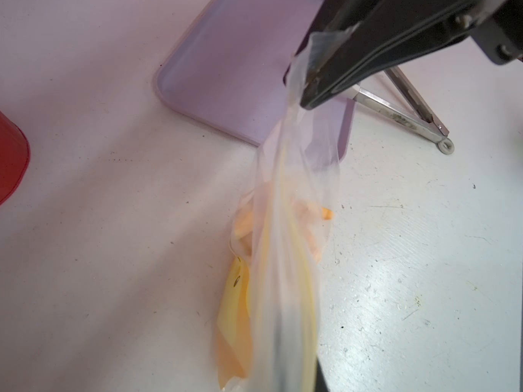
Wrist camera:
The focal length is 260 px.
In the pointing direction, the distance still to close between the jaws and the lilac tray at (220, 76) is 11 inches.
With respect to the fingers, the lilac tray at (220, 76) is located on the left.
